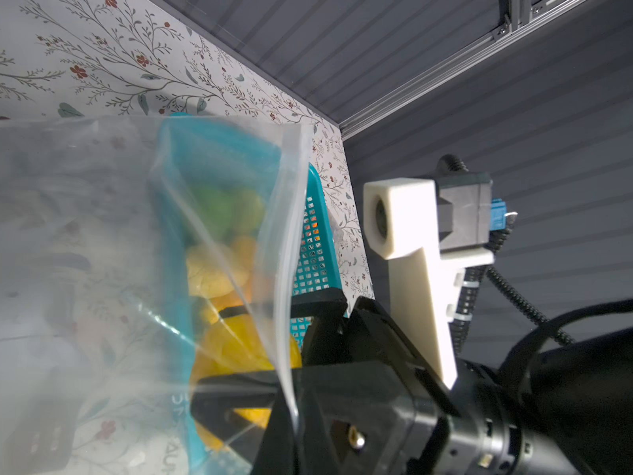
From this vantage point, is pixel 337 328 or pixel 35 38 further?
pixel 35 38

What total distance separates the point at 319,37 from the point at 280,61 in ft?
0.32

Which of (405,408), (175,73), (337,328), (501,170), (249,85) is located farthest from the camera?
(501,170)

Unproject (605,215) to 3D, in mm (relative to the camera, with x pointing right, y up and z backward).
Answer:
(541, 40, -550)

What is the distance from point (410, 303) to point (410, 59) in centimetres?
71.4

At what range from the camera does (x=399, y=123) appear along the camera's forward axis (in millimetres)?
788

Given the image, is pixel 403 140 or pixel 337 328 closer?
pixel 337 328

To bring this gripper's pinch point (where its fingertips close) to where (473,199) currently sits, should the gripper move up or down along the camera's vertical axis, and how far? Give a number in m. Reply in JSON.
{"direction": "up", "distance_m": 0.065}

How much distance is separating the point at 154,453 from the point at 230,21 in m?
0.62

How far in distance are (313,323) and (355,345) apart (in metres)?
0.03

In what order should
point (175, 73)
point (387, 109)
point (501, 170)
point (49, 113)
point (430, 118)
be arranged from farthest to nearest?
1. point (387, 109)
2. point (430, 118)
3. point (501, 170)
4. point (175, 73)
5. point (49, 113)

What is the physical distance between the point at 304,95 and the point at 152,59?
0.42m

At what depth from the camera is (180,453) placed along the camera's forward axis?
243 millimetres

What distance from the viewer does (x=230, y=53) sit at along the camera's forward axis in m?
0.51

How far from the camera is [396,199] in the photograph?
110 mm

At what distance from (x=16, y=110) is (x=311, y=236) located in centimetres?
36.7

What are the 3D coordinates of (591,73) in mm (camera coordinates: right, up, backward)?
(531, 298, -567)

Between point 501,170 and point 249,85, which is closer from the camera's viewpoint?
point 249,85

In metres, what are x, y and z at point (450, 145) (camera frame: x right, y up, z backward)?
(0.336, 0.219, -0.707)

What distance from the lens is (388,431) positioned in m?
0.10

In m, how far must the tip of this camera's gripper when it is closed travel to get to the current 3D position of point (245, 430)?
0.03

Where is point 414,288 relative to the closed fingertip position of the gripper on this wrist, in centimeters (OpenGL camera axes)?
(5.4, 2.9, -3.6)

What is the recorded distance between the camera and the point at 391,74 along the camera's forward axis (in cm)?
70.9

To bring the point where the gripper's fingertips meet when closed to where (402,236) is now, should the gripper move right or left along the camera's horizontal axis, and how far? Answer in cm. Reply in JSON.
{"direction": "right", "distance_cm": 4.4}

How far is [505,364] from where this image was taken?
15.6cm

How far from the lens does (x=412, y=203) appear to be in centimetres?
11.1

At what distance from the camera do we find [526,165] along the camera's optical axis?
0.62 m
